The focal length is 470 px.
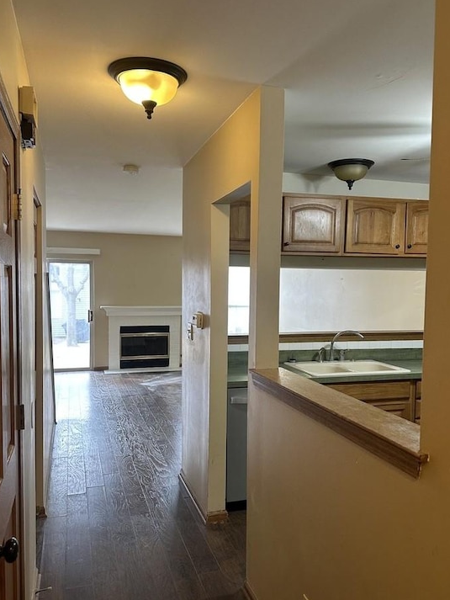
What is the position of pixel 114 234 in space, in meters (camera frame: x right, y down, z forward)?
(-1.95, -1.16, 8.44)

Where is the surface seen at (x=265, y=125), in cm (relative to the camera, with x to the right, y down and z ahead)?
(19, -80, 220)

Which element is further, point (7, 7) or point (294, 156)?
point (294, 156)

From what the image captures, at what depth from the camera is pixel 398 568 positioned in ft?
3.91

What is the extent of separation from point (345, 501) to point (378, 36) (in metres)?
1.63

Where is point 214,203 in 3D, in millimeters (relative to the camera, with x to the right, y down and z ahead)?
(-61, -588, 2894)

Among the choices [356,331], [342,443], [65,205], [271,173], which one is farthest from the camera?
[65,205]

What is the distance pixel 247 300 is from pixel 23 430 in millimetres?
2337

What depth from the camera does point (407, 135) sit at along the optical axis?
286cm

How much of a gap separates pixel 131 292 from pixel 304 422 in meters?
7.17

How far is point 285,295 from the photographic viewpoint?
3.78 meters

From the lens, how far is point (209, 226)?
2.99 meters

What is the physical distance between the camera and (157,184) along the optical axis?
167 inches

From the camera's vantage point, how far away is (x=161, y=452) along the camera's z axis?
13.9ft

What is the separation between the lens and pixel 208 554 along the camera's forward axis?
2.64 m

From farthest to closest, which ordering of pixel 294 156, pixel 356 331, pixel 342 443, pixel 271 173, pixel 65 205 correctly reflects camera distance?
pixel 65 205 → pixel 356 331 → pixel 294 156 → pixel 271 173 → pixel 342 443

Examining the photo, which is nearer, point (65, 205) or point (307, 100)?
point (307, 100)

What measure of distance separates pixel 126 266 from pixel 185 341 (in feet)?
17.0

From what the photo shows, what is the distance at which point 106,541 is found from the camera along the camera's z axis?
2.77m

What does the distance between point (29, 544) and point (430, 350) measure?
6.40 feet

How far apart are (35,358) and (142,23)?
2.07 m

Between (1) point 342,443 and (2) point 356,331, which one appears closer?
(1) point 342,443

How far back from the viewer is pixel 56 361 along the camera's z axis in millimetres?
8318
